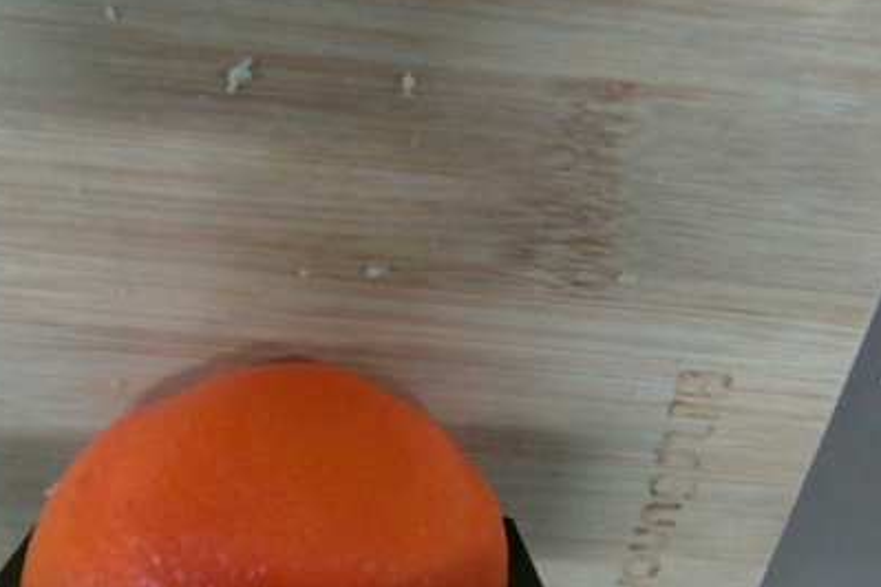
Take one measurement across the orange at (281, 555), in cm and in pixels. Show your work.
Real span ~ 6.8 cm
Edge pixels: (27, 555), (504, 555)
Span in pixels = 504 - 27 = 477 px
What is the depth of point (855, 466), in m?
0.172
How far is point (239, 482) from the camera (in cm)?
11.5
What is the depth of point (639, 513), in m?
0.163
